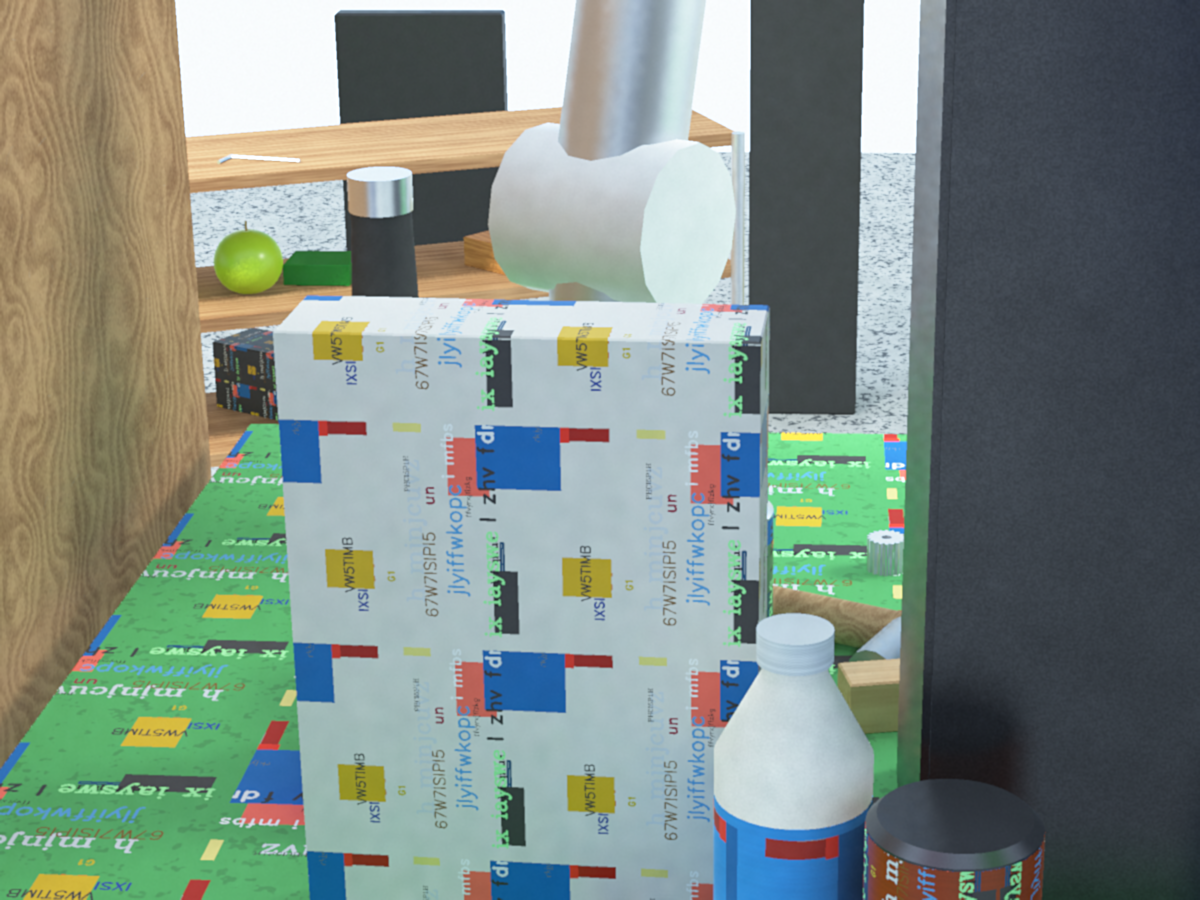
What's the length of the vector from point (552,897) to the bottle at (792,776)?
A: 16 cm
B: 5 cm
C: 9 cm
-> A
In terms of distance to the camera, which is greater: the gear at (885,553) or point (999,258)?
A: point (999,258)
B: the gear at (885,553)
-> B
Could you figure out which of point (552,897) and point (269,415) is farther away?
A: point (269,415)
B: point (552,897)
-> A
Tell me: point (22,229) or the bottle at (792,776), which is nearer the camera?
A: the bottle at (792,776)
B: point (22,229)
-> A
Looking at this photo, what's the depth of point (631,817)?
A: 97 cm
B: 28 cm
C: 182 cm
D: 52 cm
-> A
